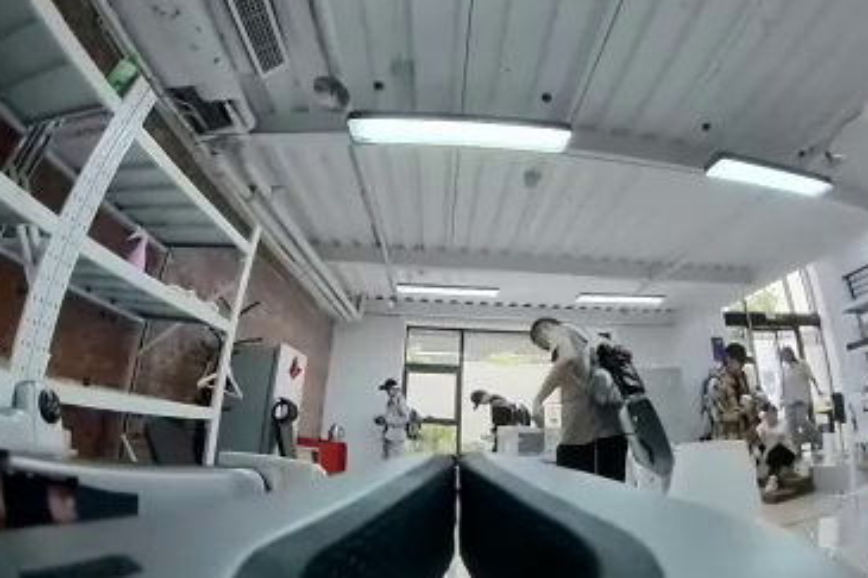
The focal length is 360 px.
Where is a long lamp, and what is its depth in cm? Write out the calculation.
Pixel: (479, 132)
Opposite edges: (347, 127), (571, 139)
Size in the image = √((571 - 347)² + (139 - 127)²) = 224 px
Physical size ≈ 123.7 cm
Distance from the camera = focal length · physical size / size in the image = 360 · 123.7 / 224 = 198.8 cm
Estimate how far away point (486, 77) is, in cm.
196.0
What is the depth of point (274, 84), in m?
2.003
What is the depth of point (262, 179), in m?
2.351
